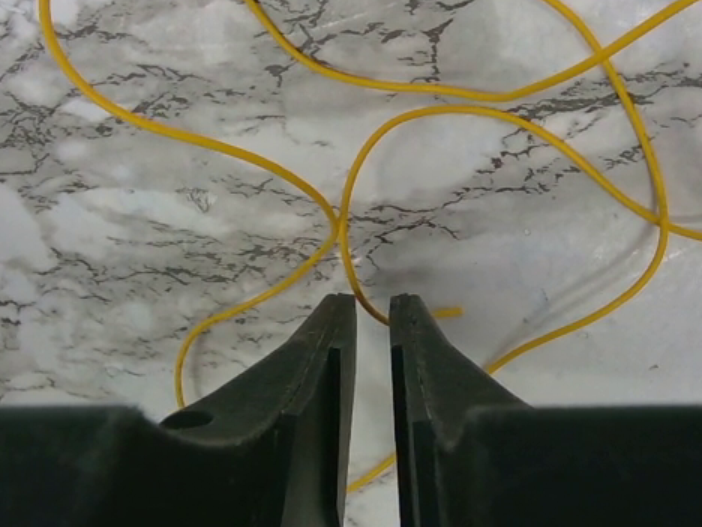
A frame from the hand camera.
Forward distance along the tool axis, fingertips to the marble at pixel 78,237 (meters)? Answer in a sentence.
Moving straight along its axis, the tool tip reaches the level of the marble at pixel 78,237 after 0.033 m.

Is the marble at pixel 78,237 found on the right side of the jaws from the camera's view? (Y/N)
N.

